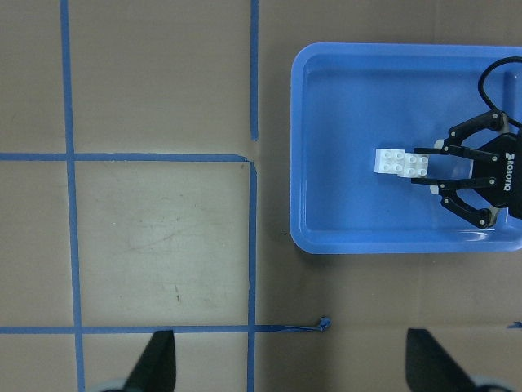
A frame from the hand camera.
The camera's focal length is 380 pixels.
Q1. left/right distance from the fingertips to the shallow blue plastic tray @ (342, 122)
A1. Right 9.1 centimeters

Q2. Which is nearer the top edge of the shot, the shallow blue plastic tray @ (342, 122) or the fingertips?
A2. The shallow blue plastic tray @ (342, 122)

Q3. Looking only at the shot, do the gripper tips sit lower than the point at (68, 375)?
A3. No

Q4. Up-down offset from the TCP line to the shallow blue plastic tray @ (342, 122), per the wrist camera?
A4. Up 11.8 centimeters

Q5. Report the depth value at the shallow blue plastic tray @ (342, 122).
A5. 50.6 centimeters

